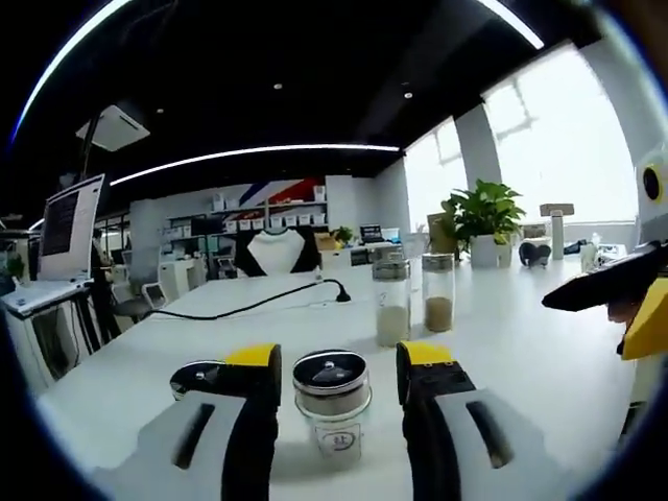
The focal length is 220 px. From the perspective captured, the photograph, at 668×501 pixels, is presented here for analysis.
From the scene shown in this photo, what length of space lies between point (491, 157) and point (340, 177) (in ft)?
12.298

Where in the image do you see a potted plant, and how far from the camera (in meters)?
(485,214), 0.716 meters

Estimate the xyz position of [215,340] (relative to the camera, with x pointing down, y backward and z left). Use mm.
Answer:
(163, -317, 221)

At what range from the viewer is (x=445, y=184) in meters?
3.079

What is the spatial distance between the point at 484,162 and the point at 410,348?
9.650 ft

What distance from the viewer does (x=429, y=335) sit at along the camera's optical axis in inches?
11.81

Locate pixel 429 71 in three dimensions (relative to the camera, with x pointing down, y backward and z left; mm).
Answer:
(-2097, -1809, -1051)

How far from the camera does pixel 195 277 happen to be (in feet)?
10.353

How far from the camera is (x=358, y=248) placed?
9.940ft

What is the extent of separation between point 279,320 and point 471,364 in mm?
361

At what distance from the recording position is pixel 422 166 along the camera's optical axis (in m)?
3.609

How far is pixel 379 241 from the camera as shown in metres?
3.391

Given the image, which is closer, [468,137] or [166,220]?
[468,137]

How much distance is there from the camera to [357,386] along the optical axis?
3.85 inches

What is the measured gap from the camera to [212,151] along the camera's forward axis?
10.887 feet

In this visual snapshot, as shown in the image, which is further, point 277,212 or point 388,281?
point 277,212

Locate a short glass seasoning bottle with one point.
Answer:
(336, 428)

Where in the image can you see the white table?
(523,361)

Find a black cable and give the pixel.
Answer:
(261,303)

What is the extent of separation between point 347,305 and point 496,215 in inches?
26.33
